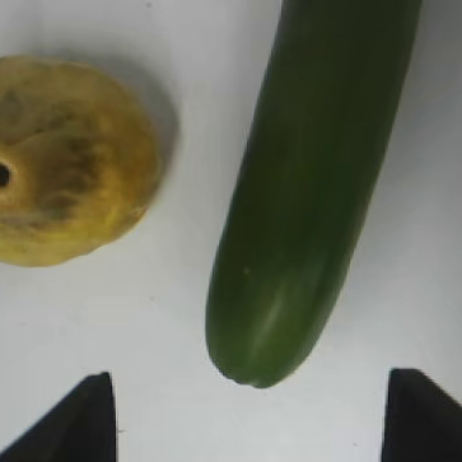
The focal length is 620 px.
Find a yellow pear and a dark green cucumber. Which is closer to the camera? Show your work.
Yellow pear: at (42, 152), depth ≈ 15.9 cm
Dark green cucumber: at (340, 60), depth ≈ 18.2 cm
Compare the depths: 15.9 < 18.2
Answer: yellow pear
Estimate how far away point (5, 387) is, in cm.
25.0
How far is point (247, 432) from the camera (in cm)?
23.4
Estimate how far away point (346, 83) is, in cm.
18.2
